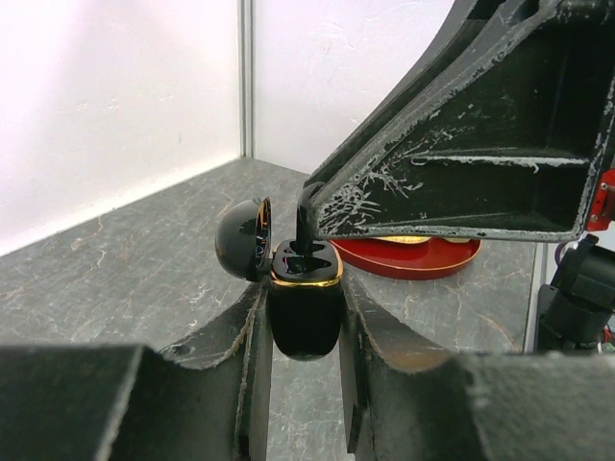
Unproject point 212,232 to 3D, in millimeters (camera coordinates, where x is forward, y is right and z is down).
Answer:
(660, -176, 1)

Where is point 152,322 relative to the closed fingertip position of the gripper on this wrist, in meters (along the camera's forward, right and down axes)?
(0.320, -0.200, 0.094)

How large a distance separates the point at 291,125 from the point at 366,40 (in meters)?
0.27

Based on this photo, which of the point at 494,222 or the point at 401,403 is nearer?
the point at 401,403

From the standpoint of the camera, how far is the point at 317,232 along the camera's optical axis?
0.385ft

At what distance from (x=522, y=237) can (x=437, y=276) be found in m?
0.49

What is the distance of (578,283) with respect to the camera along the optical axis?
0.43 meters

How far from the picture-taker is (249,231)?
0.11 meters

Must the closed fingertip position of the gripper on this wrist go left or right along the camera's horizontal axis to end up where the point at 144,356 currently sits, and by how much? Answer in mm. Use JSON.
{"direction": "left", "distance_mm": 16}

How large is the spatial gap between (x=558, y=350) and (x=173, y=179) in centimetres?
76.6

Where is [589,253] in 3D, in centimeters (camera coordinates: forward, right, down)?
(41.9, 31.1, 2.3)

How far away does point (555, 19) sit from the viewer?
0.307ft

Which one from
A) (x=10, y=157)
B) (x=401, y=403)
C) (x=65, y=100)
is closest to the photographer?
(x=401, y=403)

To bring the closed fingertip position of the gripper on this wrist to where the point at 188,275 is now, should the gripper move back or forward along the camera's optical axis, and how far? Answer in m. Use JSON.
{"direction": "forward", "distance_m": 0.404}

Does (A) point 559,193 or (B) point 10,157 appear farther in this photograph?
(B) point 10,157

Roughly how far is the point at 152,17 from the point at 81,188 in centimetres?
33.9

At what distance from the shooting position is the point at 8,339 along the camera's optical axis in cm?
42.9

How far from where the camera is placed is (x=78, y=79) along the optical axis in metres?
0.61

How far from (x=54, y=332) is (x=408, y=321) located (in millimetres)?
441

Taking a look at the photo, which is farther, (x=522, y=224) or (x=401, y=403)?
(x=522, y=224)

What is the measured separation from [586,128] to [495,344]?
445 millimetres

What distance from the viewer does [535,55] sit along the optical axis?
103mm

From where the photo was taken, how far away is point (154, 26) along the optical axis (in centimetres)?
69.3

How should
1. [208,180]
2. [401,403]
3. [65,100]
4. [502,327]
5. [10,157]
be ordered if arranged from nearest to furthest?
[401,403] → [502,327] → [10,157] → [65,100] → [208,180]

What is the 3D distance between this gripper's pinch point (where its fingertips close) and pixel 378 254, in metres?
0.49

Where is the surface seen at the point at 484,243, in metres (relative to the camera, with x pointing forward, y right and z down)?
(0.700, 0.321, 0.021)

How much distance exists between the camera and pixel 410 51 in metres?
0.73
